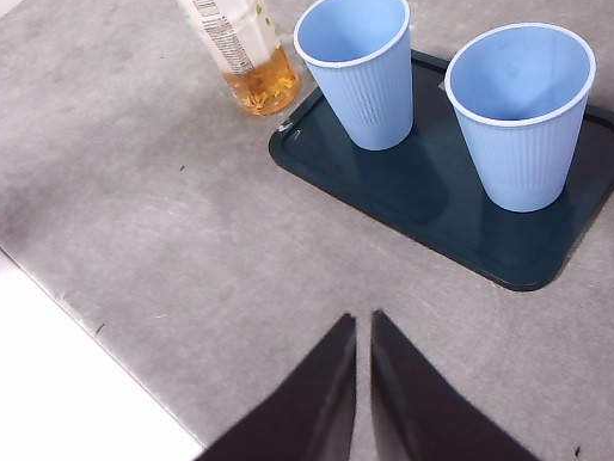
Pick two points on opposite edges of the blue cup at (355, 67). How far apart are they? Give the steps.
Real span: about 7.3 cm
Opposite edges: (309, 69), (410, 66)
Span in pixels = sqrt((410 - 309)^2 + (69 - 66)^2) = 101 px
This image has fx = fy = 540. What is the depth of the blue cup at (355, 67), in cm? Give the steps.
Depth = focal length * real span / span in pixels = 540 * 7.3 / 101 = 39.0 cm
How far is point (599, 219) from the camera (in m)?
0.37
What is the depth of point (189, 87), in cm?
55.9
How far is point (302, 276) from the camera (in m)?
0.40
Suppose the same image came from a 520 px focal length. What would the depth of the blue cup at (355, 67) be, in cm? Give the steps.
Depth = focal length * real span / span in pixels = 520 * 7.3 / 101 = 37.6 cm
